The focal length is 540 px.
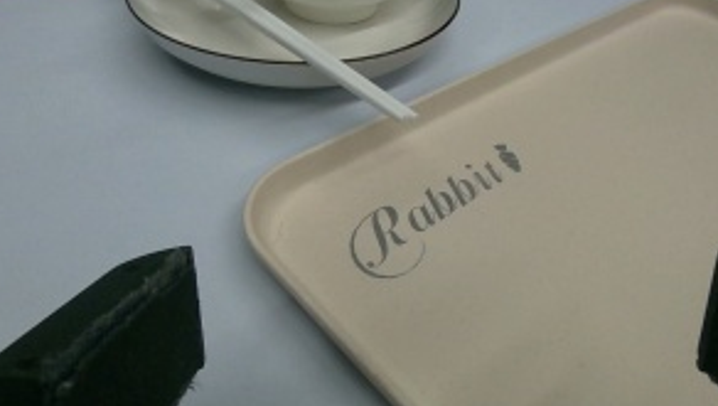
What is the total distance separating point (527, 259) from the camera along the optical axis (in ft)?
0.691

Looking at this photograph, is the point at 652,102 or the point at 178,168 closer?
the point at 178,168

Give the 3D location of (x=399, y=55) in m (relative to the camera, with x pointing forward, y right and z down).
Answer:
(0.263, 0.020, -0.072)

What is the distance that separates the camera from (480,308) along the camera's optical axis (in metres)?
0.194

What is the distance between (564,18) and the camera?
369 mm

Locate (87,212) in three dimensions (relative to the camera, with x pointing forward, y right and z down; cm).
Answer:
(22.7, -11.0, 0.4)

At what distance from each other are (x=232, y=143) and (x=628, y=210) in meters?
0.185

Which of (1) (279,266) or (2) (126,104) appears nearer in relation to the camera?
(1) (279,266)

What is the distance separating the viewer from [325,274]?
0.669 ft

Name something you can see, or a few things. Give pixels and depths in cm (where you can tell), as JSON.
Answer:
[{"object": "white chopstick", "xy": [288, 38], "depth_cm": 25.7}, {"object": "white saucer", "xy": [190, 33]}]

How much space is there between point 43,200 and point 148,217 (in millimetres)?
46

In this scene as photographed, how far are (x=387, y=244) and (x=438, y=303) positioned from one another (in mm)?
34

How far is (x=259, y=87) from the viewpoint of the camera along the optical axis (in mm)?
289

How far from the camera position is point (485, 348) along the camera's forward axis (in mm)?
182

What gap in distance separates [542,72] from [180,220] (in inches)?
8.54

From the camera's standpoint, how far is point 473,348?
182 mm

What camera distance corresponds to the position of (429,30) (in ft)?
1.013

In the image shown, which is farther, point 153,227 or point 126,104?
point 126,104
